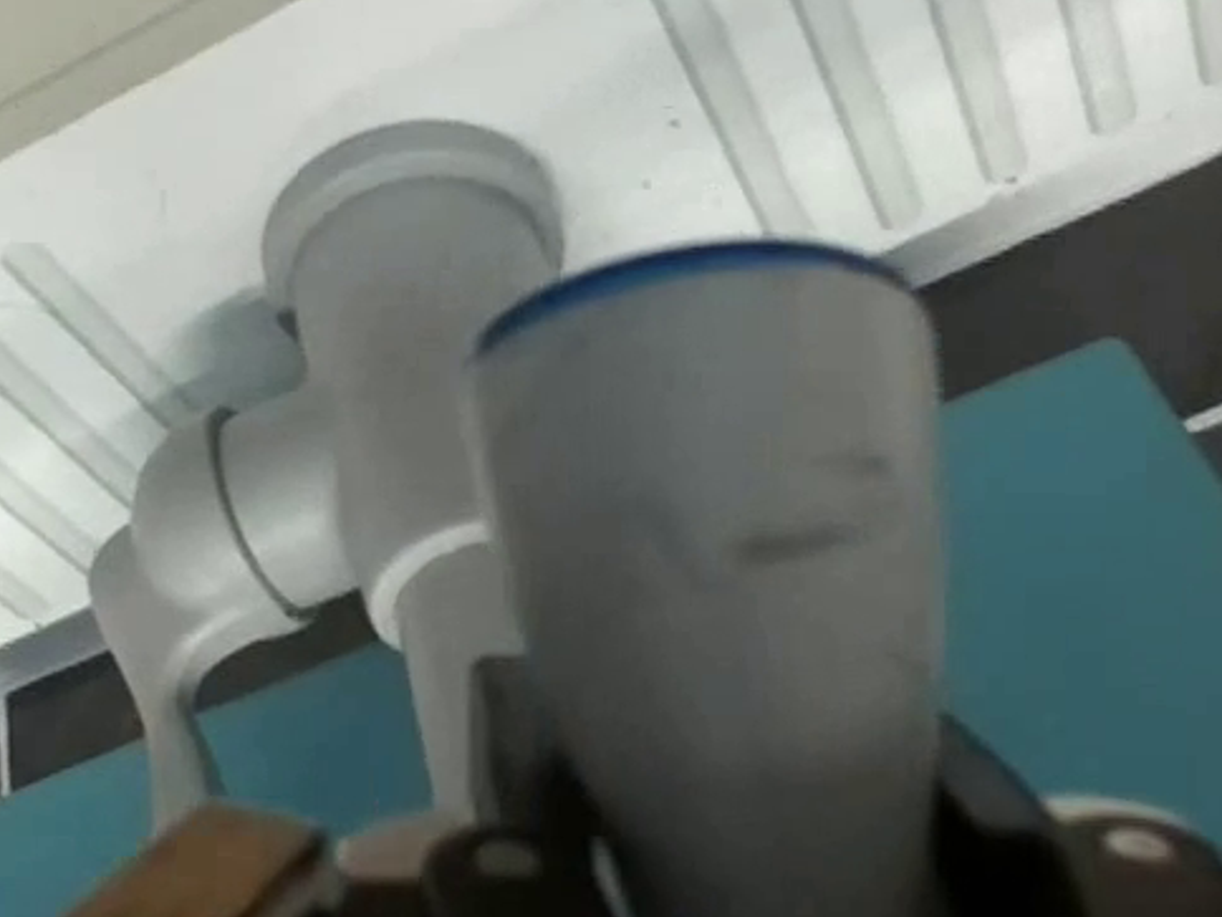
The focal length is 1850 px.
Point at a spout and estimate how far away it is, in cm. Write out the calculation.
Pixel: (720, 501)
Opposite edges: (540, 713), (944, 703)
Size in pixels = √((944 − 540)² + (713 − 703)²) = 404 px
True size ≈ 3.2 cm
Distance = focal length × true size / size in pixels = 1850 × 3.2 / 404 = 14.7 cm
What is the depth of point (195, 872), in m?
0.119
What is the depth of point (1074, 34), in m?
0.297
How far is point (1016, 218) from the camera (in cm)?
32.7
